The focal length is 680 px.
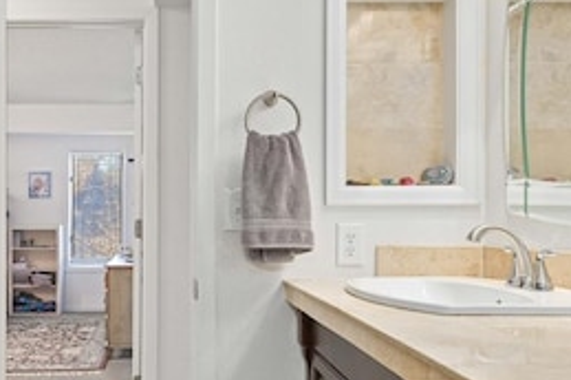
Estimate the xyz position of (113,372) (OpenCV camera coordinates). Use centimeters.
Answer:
(-126, 133, 481)

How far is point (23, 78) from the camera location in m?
5.45

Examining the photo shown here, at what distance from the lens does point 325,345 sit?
1804 millimetres

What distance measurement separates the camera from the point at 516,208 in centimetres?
202

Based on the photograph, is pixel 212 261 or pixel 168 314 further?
pixel 168 314

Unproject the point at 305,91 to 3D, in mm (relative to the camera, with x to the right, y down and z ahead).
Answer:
(46, -292, 2115)

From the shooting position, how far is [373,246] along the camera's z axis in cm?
213

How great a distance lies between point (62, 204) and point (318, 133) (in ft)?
21.1

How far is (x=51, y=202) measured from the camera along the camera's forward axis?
788 cm

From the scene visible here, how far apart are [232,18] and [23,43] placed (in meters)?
2.85

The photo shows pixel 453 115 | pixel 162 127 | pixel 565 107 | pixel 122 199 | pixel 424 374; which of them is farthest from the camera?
pixel 122 199

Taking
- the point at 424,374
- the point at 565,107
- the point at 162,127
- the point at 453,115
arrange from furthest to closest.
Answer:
1. the point at 162,127
2. the point at 453,115
3. the point at 565,107
4. the point at 424,374

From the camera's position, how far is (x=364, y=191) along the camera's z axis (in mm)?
2132

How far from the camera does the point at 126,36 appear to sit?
434cm

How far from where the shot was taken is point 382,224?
2.14 m

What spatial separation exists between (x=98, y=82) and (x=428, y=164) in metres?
4.22

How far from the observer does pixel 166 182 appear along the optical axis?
10.0 ft

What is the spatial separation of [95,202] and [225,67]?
632 centimetres

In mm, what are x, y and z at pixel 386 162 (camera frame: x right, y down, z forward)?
(296, -81, 2211)

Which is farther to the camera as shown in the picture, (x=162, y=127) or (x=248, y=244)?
(x=162, y=127)

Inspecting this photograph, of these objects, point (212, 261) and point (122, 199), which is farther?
point (122, 199)

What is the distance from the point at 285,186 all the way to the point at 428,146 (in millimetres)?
530

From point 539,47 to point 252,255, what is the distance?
94cm
